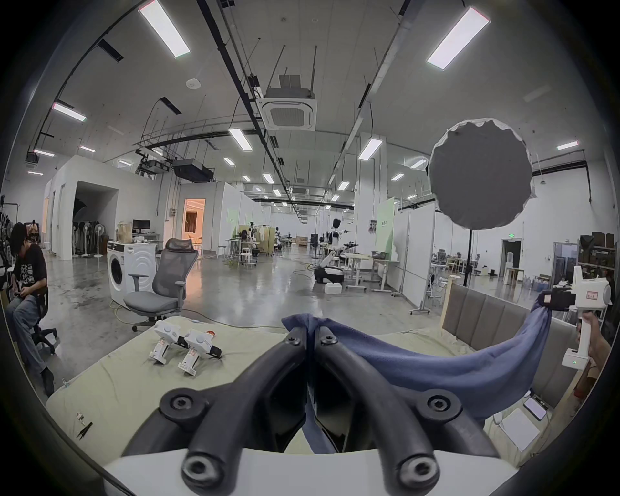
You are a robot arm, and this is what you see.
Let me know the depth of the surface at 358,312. 8.6 ft.
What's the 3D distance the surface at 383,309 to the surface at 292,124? 12.3 ft.
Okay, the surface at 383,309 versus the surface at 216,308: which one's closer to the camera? The surface at 216,308.
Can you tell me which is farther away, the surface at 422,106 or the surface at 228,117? The surface at 228,117.
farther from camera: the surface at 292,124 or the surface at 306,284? The surface at 306,284.
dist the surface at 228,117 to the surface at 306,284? 19.4 ft.
